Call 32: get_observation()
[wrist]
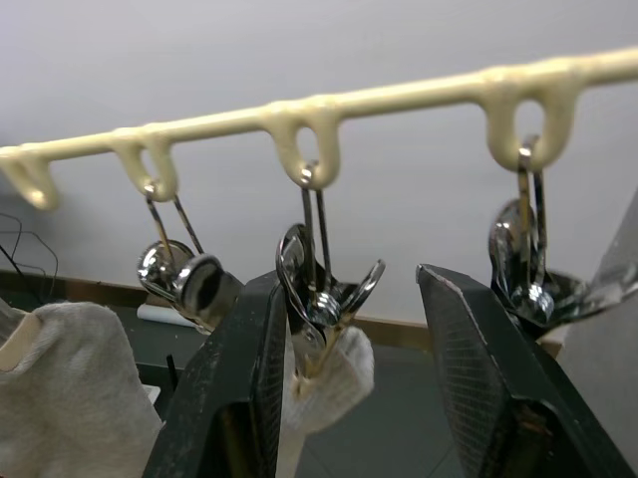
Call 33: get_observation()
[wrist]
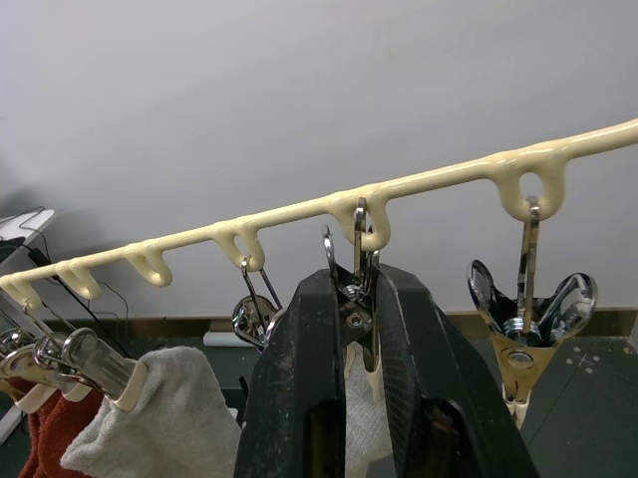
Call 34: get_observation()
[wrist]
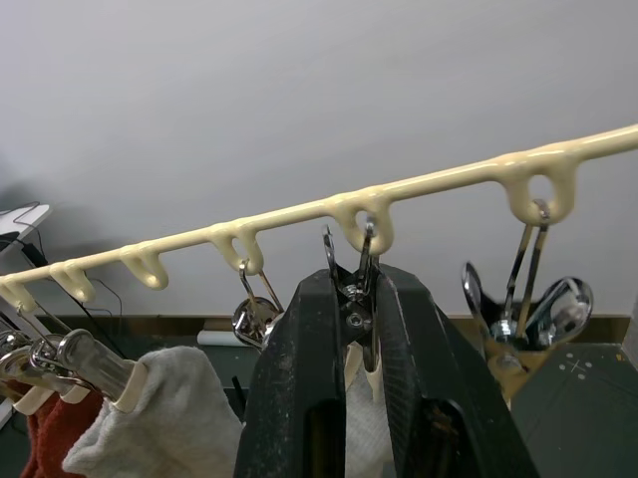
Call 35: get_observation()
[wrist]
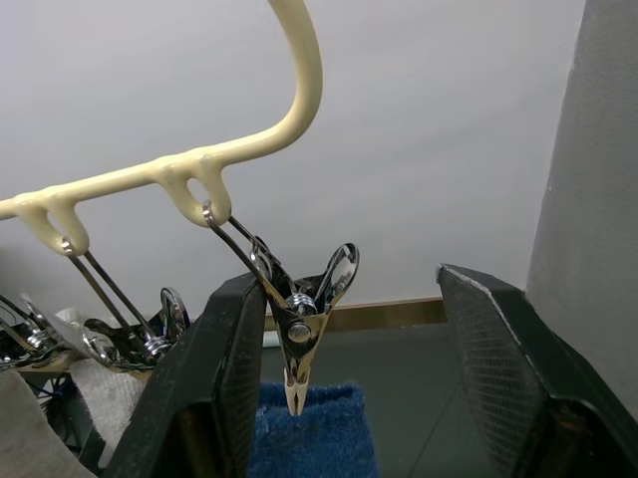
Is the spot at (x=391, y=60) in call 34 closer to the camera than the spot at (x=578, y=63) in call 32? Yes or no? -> No
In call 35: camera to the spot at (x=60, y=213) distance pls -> ~0.129 m
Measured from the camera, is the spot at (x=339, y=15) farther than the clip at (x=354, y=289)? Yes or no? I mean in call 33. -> Yes
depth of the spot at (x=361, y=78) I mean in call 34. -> ~0.701 m
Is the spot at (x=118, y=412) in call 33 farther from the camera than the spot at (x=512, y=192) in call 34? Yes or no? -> Yes
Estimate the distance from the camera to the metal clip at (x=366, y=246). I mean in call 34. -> ~0.107 m
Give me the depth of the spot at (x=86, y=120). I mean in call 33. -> ~0.834 m
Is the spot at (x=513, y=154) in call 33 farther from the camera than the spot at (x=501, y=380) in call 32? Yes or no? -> Yes
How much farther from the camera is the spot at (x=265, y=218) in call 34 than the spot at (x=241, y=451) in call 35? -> 0.047 m
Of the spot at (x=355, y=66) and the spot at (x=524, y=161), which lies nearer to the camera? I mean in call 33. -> The spot at (x=524, y=161)
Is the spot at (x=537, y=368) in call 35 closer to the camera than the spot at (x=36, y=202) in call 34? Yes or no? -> Yes
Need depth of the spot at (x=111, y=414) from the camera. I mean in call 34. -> ~0.173 m
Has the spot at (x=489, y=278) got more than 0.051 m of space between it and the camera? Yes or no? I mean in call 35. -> Yes
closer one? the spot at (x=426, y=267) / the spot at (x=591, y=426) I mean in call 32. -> The spot at (x=591, y=426)
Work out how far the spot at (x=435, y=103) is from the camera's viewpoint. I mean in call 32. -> ~0.089 m
